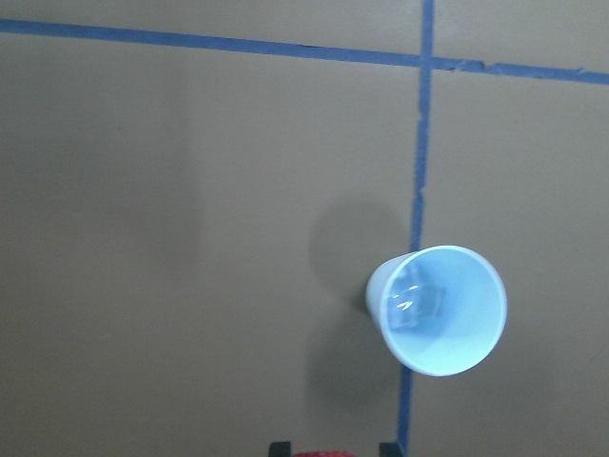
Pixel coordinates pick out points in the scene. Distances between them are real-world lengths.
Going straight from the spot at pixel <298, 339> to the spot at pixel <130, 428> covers 14.0 cm.
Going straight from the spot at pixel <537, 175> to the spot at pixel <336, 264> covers 18.3 cm.
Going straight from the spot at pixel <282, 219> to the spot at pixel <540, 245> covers 21.5 cm.
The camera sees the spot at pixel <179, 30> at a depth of 33.8 cm.
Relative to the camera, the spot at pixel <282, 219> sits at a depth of 34.3 cm.
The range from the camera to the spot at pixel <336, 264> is 34.7 cm.
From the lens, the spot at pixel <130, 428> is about 32.7 cm away.
